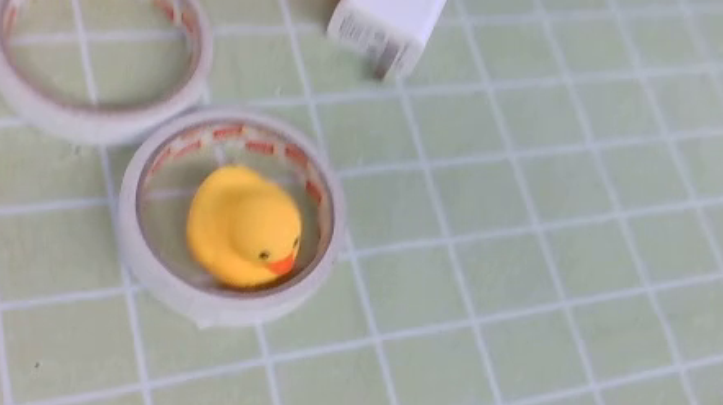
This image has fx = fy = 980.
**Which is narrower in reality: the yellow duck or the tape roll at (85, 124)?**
The yellow duck

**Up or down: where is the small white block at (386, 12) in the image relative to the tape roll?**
Up

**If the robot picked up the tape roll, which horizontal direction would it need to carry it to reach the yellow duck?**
Right

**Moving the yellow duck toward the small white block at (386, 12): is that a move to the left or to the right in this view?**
Right

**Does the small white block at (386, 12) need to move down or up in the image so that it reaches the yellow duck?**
Down

